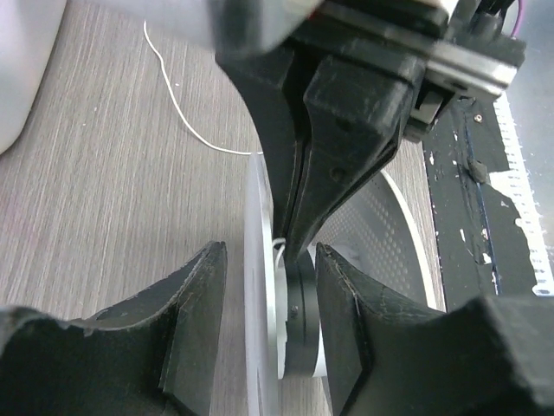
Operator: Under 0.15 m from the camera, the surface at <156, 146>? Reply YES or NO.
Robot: NO.
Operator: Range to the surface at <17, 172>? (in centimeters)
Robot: ~32.8 cm.
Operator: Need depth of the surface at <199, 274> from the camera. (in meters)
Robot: ~0.105 m.
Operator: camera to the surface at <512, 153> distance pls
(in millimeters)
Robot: ~411 mm.
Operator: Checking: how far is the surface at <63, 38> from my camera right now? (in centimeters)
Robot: ~38.8 cm.
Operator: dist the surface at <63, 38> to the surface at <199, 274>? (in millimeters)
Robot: ~421 mm.
